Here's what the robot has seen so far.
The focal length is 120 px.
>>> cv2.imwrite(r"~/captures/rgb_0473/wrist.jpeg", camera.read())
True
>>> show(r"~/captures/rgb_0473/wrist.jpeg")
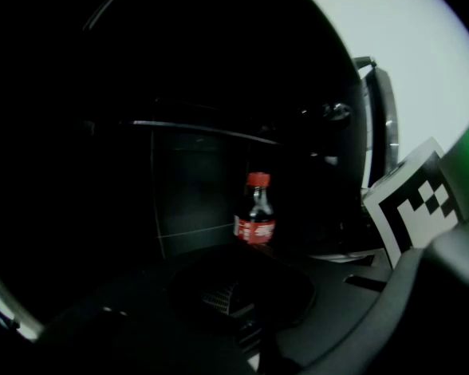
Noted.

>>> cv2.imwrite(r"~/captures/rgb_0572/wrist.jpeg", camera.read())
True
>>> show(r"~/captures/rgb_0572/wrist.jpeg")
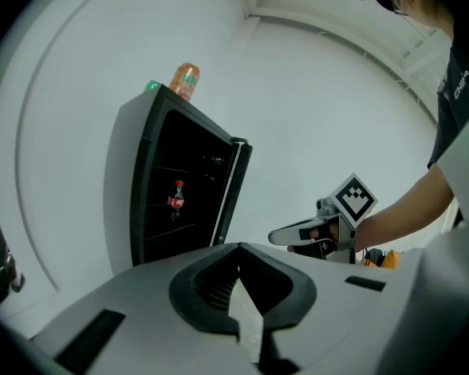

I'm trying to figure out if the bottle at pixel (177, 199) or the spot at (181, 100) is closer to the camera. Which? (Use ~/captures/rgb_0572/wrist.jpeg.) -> Measured from the camera, the closer of the bottle at pixel (177, 199) and the spot at (181, 100) is the spot at (181, 100).
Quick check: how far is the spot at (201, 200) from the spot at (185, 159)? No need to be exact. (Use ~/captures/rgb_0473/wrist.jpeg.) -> The actual distance between the spot at (201, 200) and the spot at (185, 159) is close to 0.11 m.
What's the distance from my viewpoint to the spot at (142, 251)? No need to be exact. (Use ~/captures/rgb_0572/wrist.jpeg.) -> The distance between the lens and the spot at (142, 251) is 0.25 m.
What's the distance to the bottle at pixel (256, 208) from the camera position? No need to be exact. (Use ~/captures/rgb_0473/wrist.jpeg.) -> The z-distance from the camera to the bottle at pixel (256, 208) is 0.16 m.
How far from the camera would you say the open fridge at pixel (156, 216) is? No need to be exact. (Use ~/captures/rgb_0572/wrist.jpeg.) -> Relative to the camera, the open fridge at pixel (156, 216) sits at a depth of 0.57 m.
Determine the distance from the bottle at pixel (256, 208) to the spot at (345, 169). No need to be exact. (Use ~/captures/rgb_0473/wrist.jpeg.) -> From the bottle at pixel (256, 208) to the spot at (345, 169) it is 0.17 m.
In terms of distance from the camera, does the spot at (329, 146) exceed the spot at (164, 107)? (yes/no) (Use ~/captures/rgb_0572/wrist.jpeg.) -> Yes.
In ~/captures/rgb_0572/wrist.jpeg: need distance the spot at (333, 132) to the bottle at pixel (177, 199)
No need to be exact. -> The distance of the spot at (333, 132) from the bottle at pixel (177, 199) is about 0.98 m.
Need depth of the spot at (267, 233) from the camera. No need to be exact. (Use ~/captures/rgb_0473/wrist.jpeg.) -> Judging by eye, the spot at (267, 233) is 0.16 m from the camera.
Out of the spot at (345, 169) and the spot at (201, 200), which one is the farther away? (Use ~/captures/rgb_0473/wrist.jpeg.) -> Of the pair the spot at (345, 169) and the spot at (201, 200), the one farther out is the spot at (201, 200).
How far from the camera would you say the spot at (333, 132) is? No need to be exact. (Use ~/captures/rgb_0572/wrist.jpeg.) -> The spot at (333, 132) appears at a camera distance of 0.61 m.
